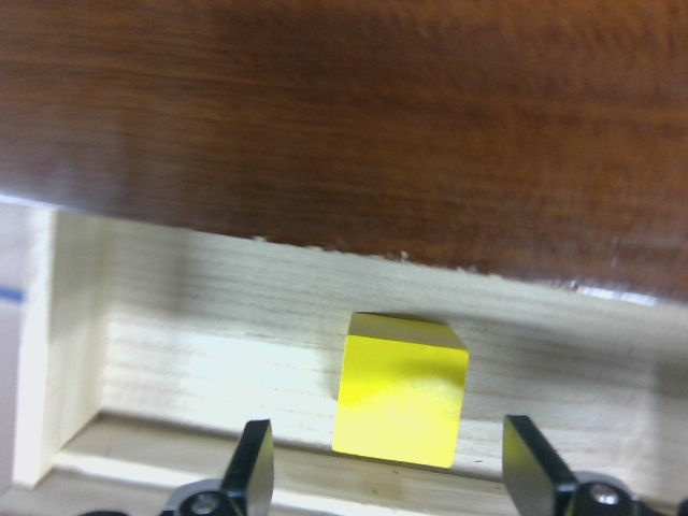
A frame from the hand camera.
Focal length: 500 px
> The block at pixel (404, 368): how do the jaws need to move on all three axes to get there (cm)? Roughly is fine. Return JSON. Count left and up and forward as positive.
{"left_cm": -1, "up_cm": 1, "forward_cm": 4}
